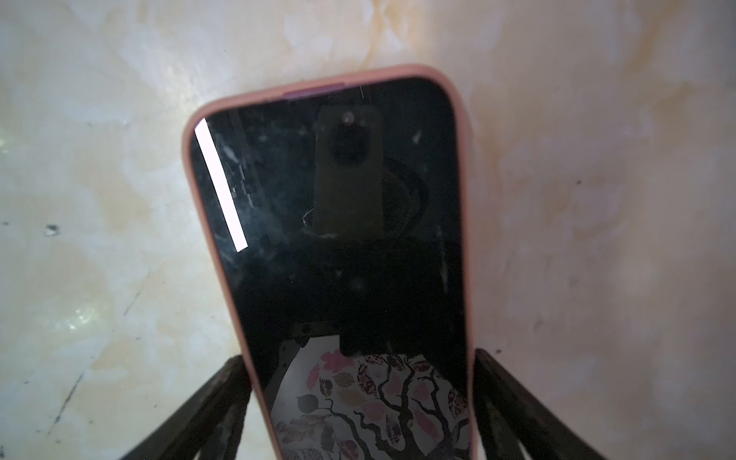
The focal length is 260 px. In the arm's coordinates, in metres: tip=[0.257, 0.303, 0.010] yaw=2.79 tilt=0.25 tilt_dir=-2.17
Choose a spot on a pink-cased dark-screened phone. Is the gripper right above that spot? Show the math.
Pink-cased dark-screened phone: pixel (326, 166)
Spot straight below the gripper: (354, 365)
Gap right in the image ≈ -0.009 m
Gap up in the image ≈ 0.067 m
Image right, in the arm's axes = (cos(yaw), sin(yaw)) = (cos(2.79), sin(2.79)) = (-0.939, 0.344)
Image up, in the arm's axes = (-sin(yaw), cos(yaw)) = (-0.344, -0.939)
Move = gap right · image right + gap up · image up = -0.009 · (-0.939, 0.344) + 0.067 · (-0.344, -0.939) = (-0.015, -0.066) m
Target = tip + move = (0.257, 0.303) + (-0.015, -0.066) = (0.242, 0.237) m
Distance to move = √((-0.015)² + (-0.066)²) = 0.068 m
Lined up (within 0.02 m)? 0.068 ≥ 0.02, so no
